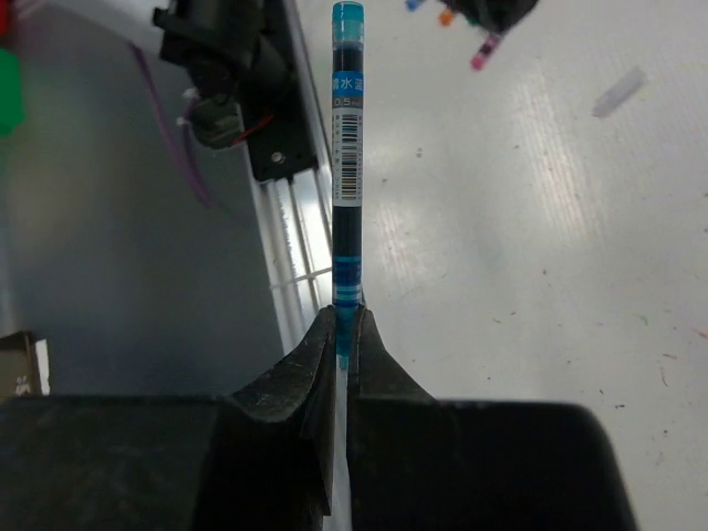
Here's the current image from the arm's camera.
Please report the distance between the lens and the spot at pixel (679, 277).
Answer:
32.3 centimetres, roughly.
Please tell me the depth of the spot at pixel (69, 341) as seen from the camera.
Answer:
Looks like 52.9 centimetres.
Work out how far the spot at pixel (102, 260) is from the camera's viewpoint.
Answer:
That's 52.0 centimetres.
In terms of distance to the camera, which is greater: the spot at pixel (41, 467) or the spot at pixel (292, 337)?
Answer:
Probably the spot at pixel (292, 337).
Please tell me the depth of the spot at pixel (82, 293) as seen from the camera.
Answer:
52.7 centimetres.
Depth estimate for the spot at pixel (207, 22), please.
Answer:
Around 31.7 centimetres.
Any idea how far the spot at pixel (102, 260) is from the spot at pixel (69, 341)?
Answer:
Straight line: 11.0 centimetres.
